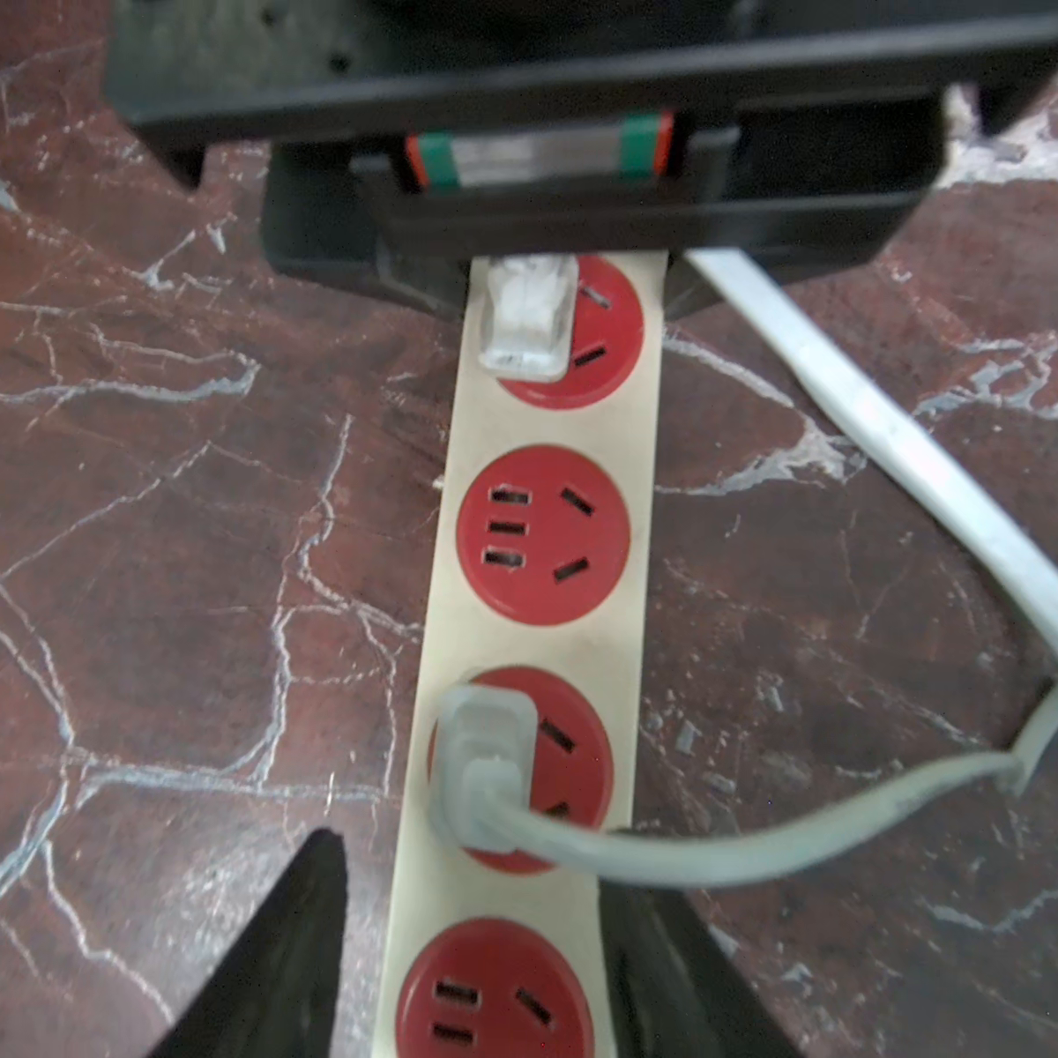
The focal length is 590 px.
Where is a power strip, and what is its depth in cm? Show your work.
Position in the image: (446, 890)
Edges: (422, 649), (641, 663)
Span in the image = sqrt((641 - 422)^2 + (663 - 649)^2) = 219 px
Real span: about 4.5 cm
Distance from the camera = focal length * real span / span in the image = 590 * 4.5 / 219 = 12.1 cm
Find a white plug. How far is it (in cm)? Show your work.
Position in the image: (534, 280)
Edges: (485, 313), (573, 320)
Span in the image = sqrt((573 - 485)^2 + (320 - 313)^2) = 88 px
Real span: about 1.8 cm
Distance from the camera = focal length * real span / span in the image = 590 * 1.8 / 88 = 12.1 cm
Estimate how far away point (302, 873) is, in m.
0.082
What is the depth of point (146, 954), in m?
0.146
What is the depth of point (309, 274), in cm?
10.0
